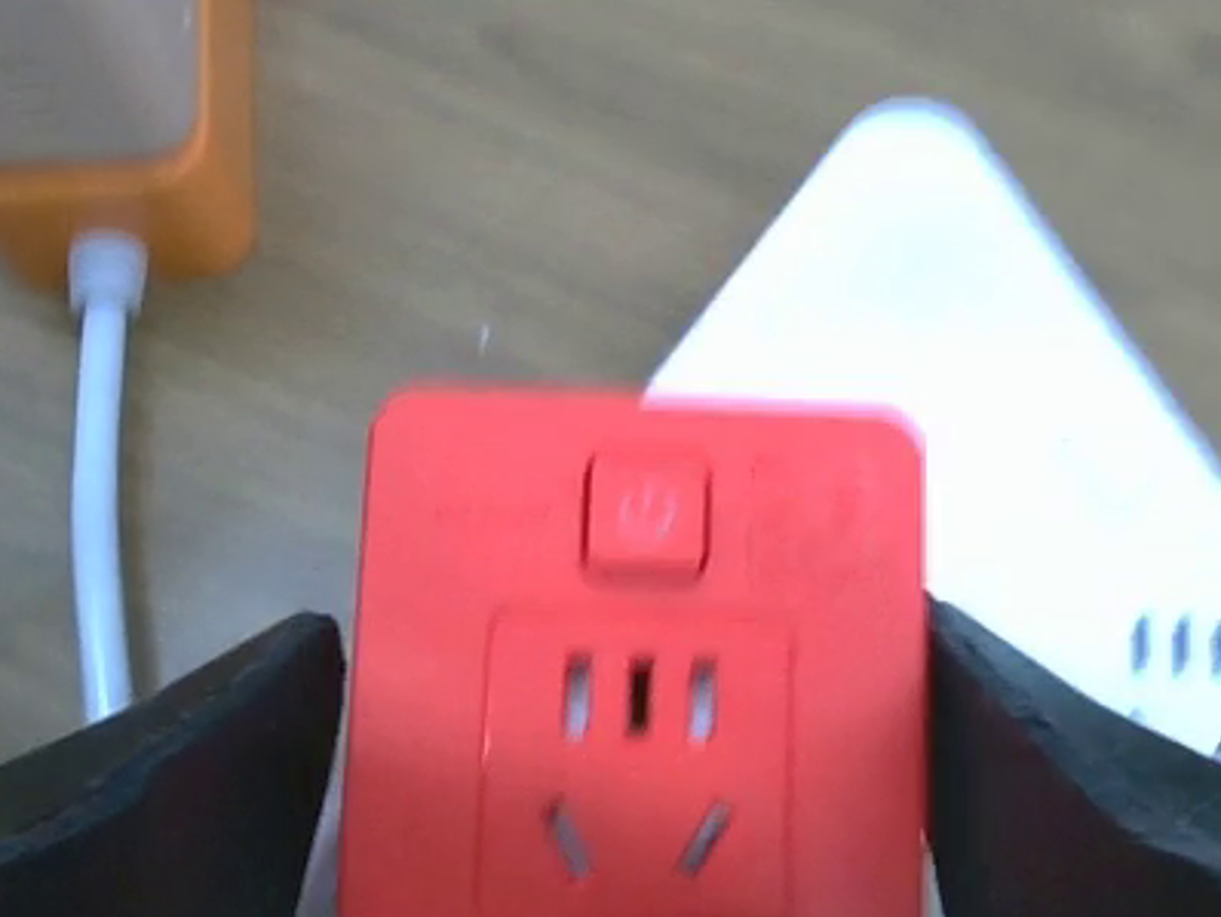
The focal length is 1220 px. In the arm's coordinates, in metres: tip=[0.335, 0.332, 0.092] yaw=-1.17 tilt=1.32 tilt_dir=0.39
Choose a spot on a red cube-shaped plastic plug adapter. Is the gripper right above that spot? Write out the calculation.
Red cube-shaped plastic plug adapter: at (642, 688)
Spot straight below the gripper: (620, 636)
Offset right in the image ≈ 0.002 m
Offset up in the image ≈ -0.013 m
Image right, in the arm's axes = (cos(yaw), sin(yaw)) = (cos(-1.17), sin(-1.17)) = (0.390, -0.921)
Image up, in the arm's axes = (-sin(yaw), cos(yaw)) = (0.921, 0.390)
Move = offset right × image right + offset up × image up = 0.002 × (0.390, -0.921) + (-0.013) × (0.921, 0.390) = (-0.011, -0.007) m
Goal = tip + move = (0.335, 0.332) + (-0.011, -0.007) = (0.324, 0.325) m
Length of the move = √((-0.011)² + (-0.007)²) = 0.013 m
Lined up (within 0.02 m)? 0.013 < 0.02, so yes
